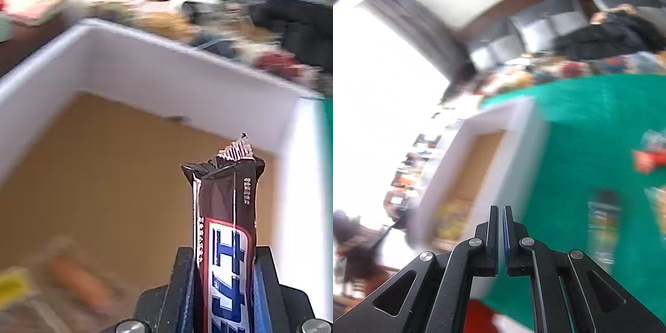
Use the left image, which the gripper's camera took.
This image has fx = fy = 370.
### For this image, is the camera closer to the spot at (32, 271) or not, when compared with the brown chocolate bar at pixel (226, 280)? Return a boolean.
False

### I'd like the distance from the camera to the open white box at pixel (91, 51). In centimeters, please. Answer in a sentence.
Relative to the camera, the open white box at pixel (91, 51) sits at a depth of 46.5 cm.

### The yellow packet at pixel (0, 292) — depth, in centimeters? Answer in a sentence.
The camera is separated from the yellow packet at pixel (0, 292) by 27.4 cm.

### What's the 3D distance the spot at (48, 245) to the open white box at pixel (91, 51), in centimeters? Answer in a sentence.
The segment joining the spot at (48, 245) and the open white box at pixel (91, 51) has a length of 26.3 cm.

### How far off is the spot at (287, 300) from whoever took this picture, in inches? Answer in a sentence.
The distance from the camera to the spot at (287, 300) is 3.5 in.

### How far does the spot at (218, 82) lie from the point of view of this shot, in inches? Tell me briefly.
The spot at (218, 82) sits 17.8 in from the camera.

